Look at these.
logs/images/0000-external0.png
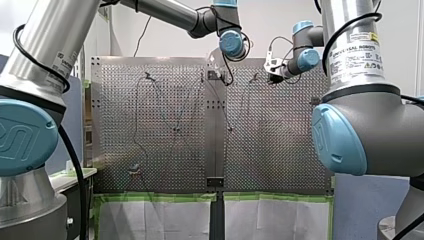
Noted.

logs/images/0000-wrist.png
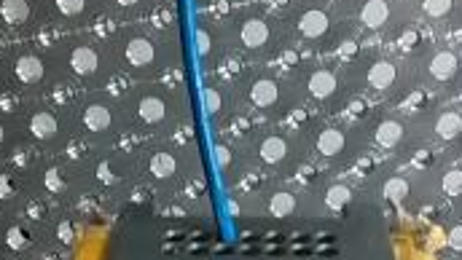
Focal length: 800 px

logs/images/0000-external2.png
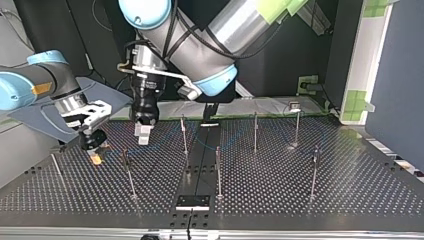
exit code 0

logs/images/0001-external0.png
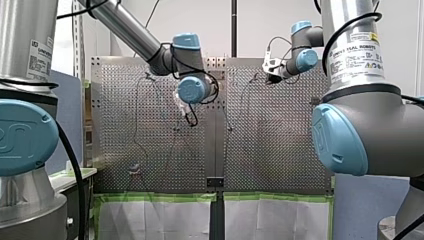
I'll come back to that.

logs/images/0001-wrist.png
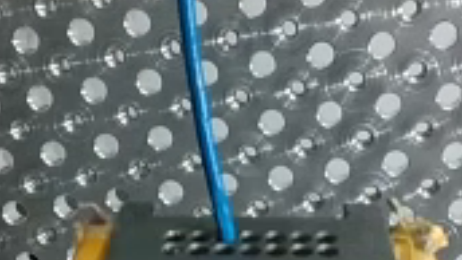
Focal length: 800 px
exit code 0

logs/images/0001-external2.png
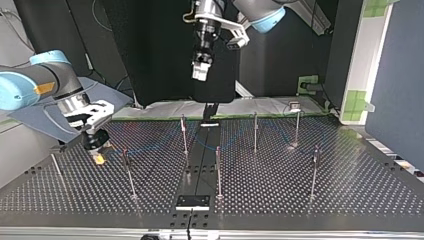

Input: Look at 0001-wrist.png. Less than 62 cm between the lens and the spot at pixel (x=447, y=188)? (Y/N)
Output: Y
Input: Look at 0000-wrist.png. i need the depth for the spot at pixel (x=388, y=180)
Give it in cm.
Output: 27.4 cm
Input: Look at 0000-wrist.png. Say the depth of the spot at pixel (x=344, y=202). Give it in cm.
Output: 27.8 cm
